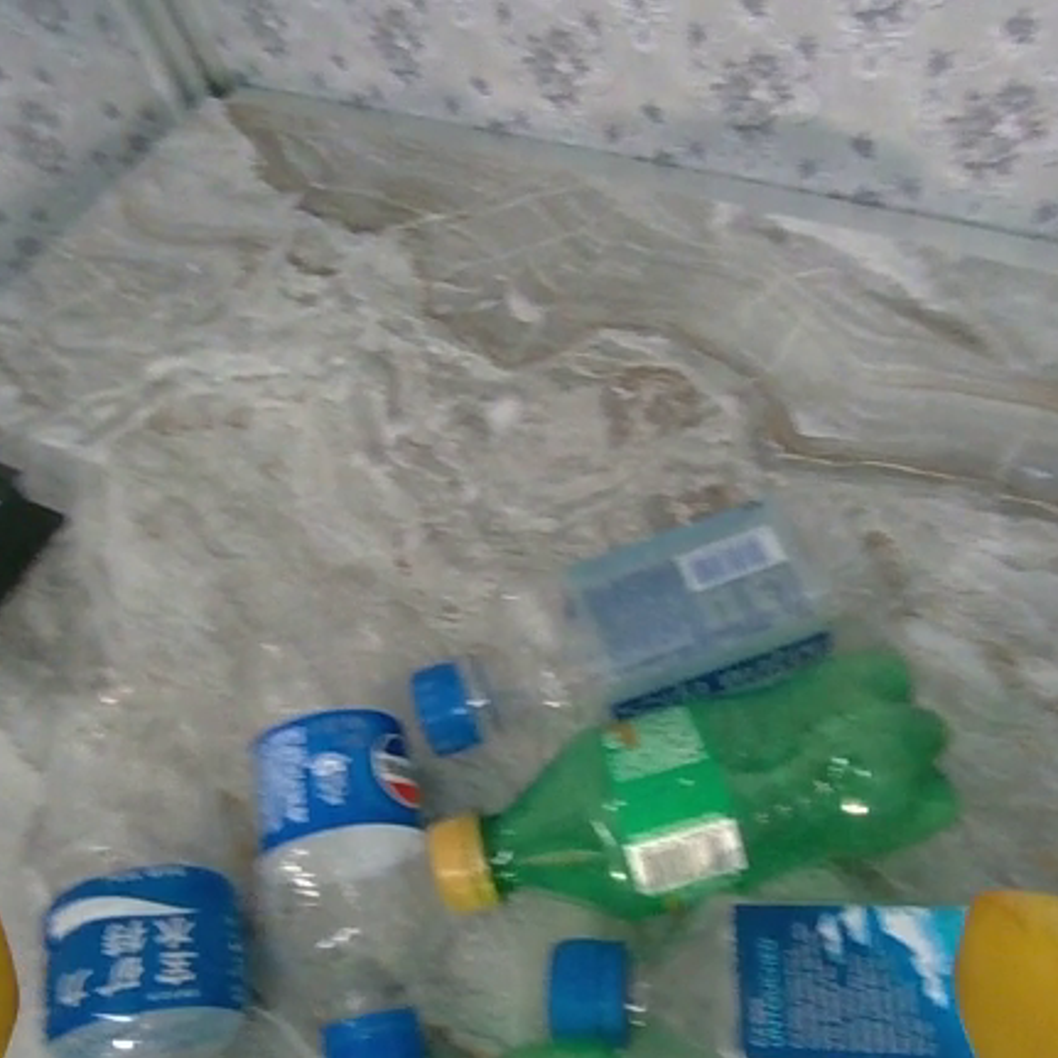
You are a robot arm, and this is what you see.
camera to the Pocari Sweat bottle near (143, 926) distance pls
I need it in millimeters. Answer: 297 millimeters.
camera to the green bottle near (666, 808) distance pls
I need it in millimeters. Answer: 277 millimeters.
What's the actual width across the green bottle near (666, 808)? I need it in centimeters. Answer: 5.5 centimeters.
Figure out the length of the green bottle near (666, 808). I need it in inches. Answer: 6.2 inches.
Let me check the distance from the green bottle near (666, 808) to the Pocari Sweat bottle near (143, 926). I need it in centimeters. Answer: 16.5 centimeters.
